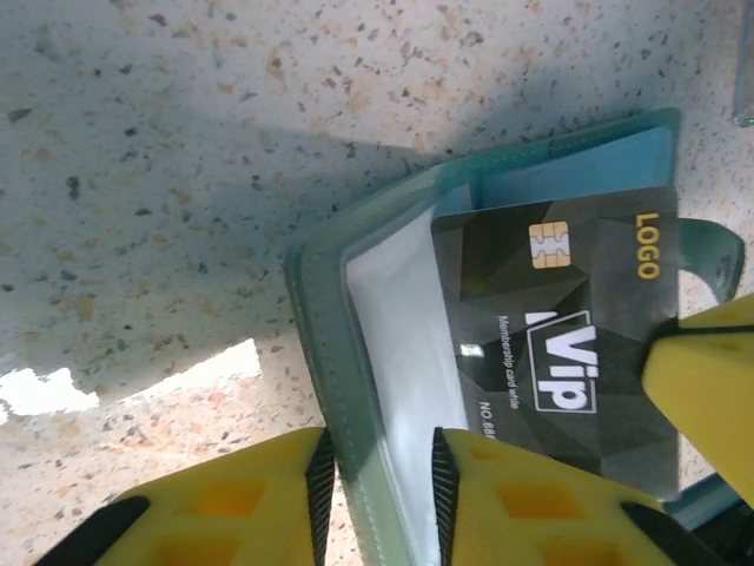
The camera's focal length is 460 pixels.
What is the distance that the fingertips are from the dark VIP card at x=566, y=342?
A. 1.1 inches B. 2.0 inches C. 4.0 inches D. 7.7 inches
B.
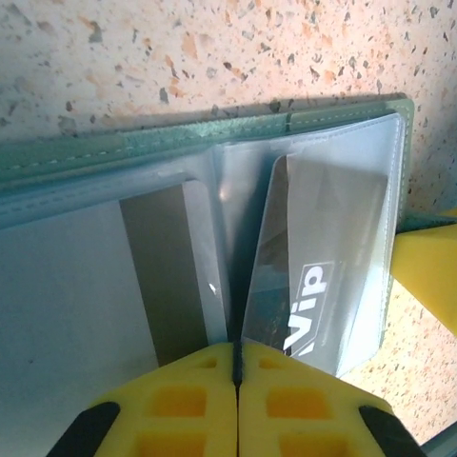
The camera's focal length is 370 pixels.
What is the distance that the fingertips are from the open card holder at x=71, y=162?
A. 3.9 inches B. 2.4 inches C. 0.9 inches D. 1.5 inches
B.
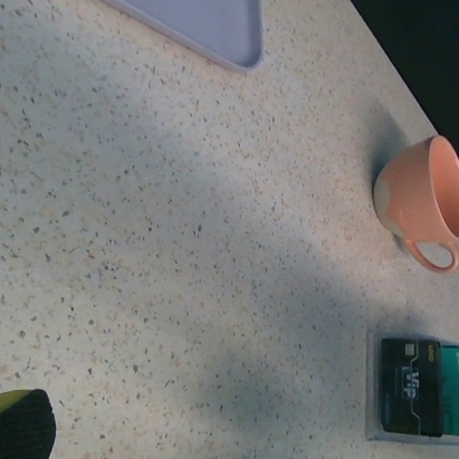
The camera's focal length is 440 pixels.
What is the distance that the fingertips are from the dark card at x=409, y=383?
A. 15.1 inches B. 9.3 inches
A.
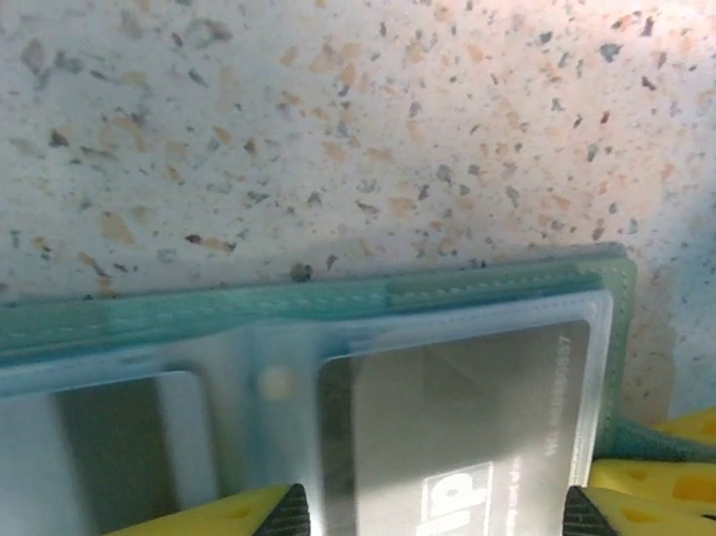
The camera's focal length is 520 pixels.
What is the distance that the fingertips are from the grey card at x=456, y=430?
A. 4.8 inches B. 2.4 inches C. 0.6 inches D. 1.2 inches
C.
